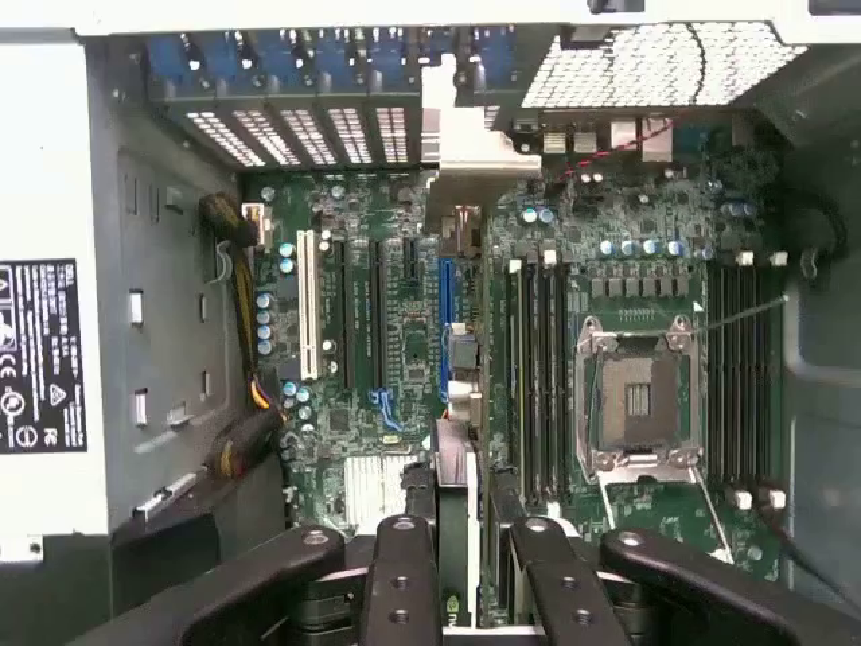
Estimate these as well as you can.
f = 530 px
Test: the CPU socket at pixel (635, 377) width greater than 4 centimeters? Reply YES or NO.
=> YES
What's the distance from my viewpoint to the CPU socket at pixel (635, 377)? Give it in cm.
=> 32.0 centimeters
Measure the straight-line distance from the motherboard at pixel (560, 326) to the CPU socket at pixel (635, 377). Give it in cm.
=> 5.6 centimeters
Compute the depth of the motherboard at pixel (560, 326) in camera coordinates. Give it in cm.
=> 31.6 centimeters
